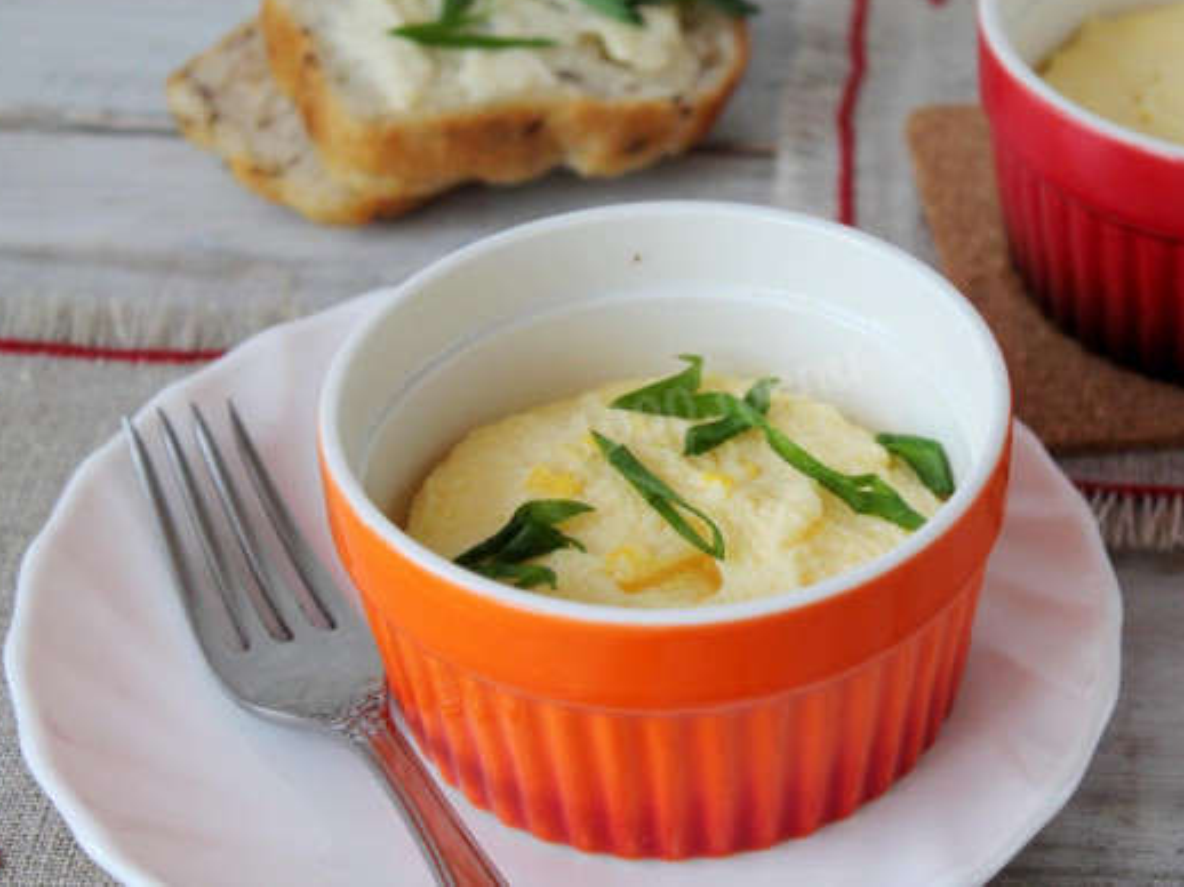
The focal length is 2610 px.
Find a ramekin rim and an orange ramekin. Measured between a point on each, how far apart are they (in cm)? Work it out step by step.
Ramekin rim: at (666, 618), depth ≈ 33.4 cm
Orange ramekin: at (712, 668), depth ≈ 33.8 cm
Offset in the image plane ≈ 0.9 cm
Depth offset = 33.8 − 33.4 = 0.4 cm
Straight-line distance = √(offset in the image plane² + depth offset²) = √(0.9² + 0.4²) = 1.0 cm
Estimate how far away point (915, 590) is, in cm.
34.6
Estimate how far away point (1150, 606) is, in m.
0.441
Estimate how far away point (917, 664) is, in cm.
36.1
